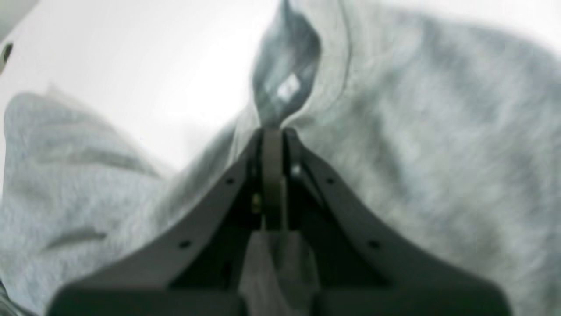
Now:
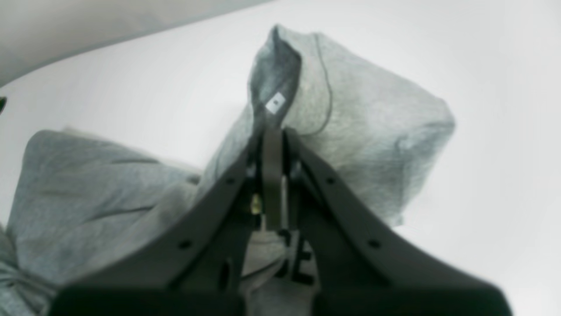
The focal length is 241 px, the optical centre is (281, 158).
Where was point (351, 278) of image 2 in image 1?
on the gripper
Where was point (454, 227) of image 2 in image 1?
out of view
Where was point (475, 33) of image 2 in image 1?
out of view
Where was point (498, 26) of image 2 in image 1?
out of view
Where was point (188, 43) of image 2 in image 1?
out of view
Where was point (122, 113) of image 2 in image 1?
[117, 42]
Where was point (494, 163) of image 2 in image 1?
out of view
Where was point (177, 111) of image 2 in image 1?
[187, 29]
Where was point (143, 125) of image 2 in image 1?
[144, 56]
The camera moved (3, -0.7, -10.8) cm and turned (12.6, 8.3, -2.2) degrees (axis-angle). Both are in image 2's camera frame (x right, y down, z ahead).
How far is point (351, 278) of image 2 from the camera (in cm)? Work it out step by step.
Match in image 1: it moves with the camera, so can't triangulate
Depth ≈ 6.2 cm
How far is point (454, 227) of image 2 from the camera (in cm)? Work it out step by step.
Match in image 1: out of view, so can't triangulate
Depth ≈ 19.7 cm
